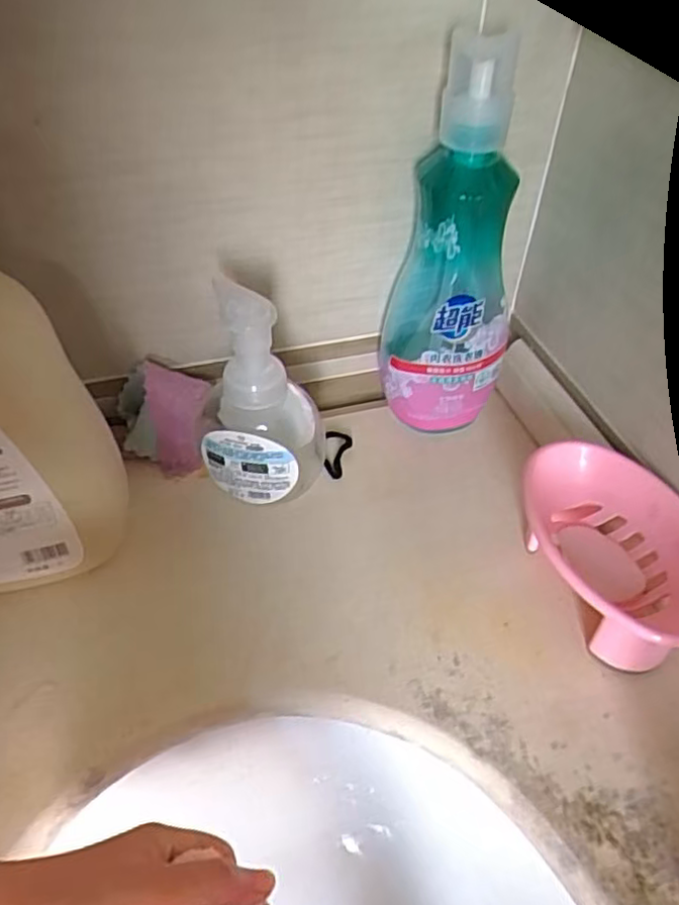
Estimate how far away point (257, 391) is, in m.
0.448
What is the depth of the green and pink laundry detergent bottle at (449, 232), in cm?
50.0
